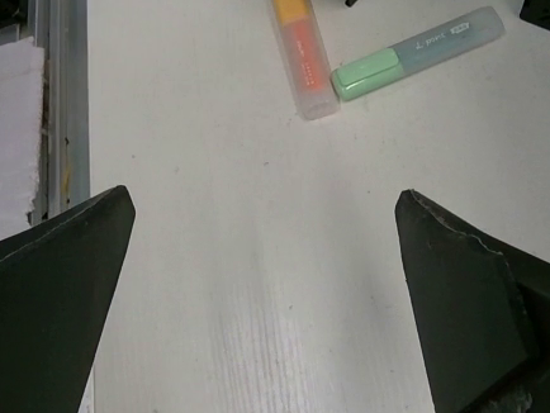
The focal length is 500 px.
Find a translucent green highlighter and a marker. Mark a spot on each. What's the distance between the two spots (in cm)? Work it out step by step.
Translucent green highlighter: pixel (477, 28), depth ≈ 33.0 cm
Marker: pixel (307, 63), depth ≈ 34.5 cm
Offset in the image plane ≈ 11.5 cm
Depth offset = 34.5 - 33.0 = 1.5 cm
Total distance = sqrt(offset in the image plane^2 + depth offset^2) = sqrt(11.5^2 + 1.5^2) = 11.6 cm
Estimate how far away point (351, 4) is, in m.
0.369
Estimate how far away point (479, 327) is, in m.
0.089
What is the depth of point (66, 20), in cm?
44.1
